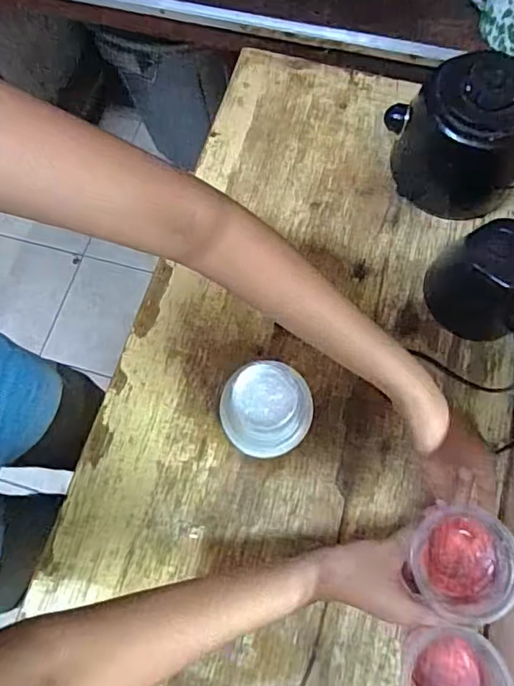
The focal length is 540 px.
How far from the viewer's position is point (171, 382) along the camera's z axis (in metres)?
0.64

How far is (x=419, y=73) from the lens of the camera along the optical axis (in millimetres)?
698

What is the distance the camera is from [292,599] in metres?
0.45

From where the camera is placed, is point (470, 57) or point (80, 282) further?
point (80, 282)

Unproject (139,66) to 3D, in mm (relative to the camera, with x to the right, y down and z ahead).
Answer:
(-236, -556, 1022)

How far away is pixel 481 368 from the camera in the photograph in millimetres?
626

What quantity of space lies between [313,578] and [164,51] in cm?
93.3

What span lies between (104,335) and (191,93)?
65.3 cm

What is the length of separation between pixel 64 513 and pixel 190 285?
282 mm

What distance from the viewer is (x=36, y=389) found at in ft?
2.28

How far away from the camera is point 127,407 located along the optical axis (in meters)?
0.63

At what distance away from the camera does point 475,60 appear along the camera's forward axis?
0.54 metres

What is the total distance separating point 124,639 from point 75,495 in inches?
9.28

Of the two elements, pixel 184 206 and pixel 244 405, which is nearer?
pixel 184 206

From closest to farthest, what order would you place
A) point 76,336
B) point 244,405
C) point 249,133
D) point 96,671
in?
point 96,671, point 244,405, point 249,133, point 76,336

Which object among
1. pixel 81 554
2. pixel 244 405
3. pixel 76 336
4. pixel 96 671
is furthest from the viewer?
pixel 76 336

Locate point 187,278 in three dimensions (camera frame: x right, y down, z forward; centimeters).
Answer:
(-8.5, -8.2, 66.4)

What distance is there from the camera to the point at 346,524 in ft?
1.95

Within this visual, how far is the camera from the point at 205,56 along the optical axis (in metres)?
0.97

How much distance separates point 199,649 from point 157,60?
976mm

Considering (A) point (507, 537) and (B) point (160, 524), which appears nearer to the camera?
(A) point (507, 537)

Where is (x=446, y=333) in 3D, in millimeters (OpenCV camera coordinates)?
(222, -14, 637)

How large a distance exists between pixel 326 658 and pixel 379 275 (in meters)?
0.40
